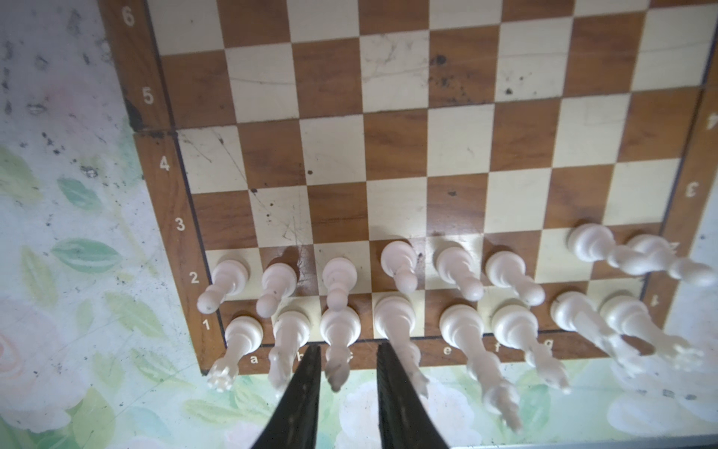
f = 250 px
Depth estimate for the board @ (155, 182), please.
(A) 10.9 cm
(B) 23.7 cm
A
Estimate the camera's range to pixel (251, 341).
(A) 12.3 cm
(B) 19.9 cm
A
What is the distance between the camera and pixel (130, 49)?
(A) 38.9 cm
(B) 9.6 cm
(C) 78.2 cm
(D) 19.3 cm
B
How far is pixel (133, 294) to the board @ (155, 182)?
(A) 13.5 cm
(B) 7.6 cm
B
Between pixel (534, 348) and pixel (133, 294), which is nearer the lens?
(A) pixel (133, 294)
(B) pixel (534, 348)
B
Distance of pixel (423, 255) from the lens?
(A) 21.4 cm
(B) 11.6 cm
(C) 39.6 cm
B
Say whether pixel (95, 415) is located less than 29 cm from the camera that shot this.
(A) No
(B) Yes
B
